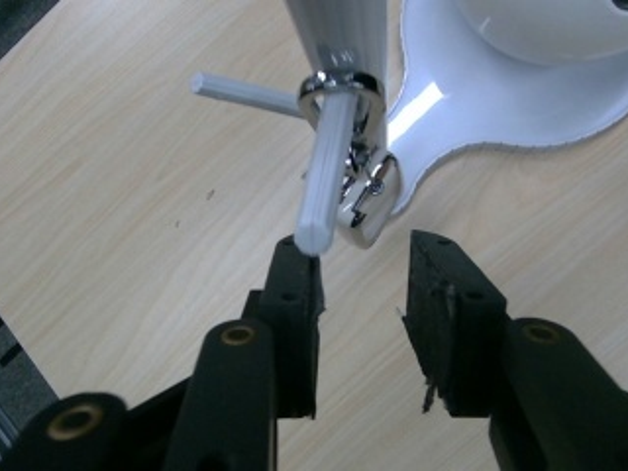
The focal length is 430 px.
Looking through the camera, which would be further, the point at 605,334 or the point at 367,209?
the point at 605,334

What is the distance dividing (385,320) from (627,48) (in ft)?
0.68

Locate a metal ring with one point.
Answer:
(340, 89)

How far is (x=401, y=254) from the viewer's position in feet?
0.95

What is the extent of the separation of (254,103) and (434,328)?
10.0cm

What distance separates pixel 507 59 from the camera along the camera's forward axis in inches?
10.69

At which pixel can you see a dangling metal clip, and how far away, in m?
(366, 203), 0.167 m

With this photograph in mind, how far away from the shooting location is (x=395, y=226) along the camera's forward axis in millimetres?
292

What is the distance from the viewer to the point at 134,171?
331mm

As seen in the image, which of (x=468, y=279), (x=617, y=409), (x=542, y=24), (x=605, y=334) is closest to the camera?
(x=617, y=409)

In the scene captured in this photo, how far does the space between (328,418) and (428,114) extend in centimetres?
21.7

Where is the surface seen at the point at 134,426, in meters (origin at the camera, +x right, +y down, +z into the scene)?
(-0.026, 0.028, 0.062)

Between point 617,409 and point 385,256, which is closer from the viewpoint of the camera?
point 617,409

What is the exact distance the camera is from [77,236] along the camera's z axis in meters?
0.34

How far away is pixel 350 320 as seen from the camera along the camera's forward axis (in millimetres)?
293

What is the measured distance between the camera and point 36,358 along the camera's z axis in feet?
1.10

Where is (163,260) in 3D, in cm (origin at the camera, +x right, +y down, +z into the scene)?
(-11.1, 1.8, 32.1)

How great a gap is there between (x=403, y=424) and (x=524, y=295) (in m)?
0.12

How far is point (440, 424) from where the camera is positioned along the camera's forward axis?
0.913 ft
